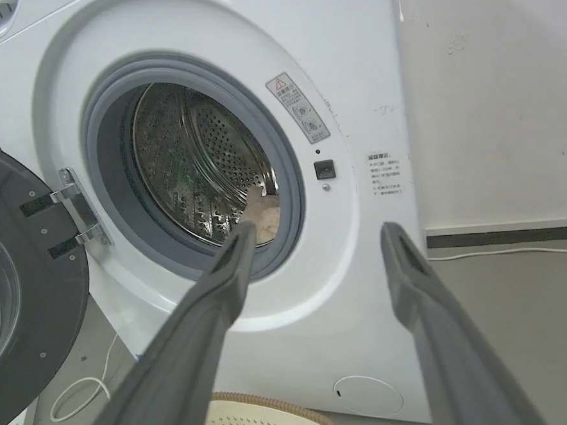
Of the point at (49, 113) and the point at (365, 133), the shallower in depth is the point at (365, 133).
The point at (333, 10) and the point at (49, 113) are 42cm apart.
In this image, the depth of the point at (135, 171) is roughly 56cm.
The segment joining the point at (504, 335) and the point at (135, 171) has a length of 78cm.
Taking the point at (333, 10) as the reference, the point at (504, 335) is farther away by 34cm.
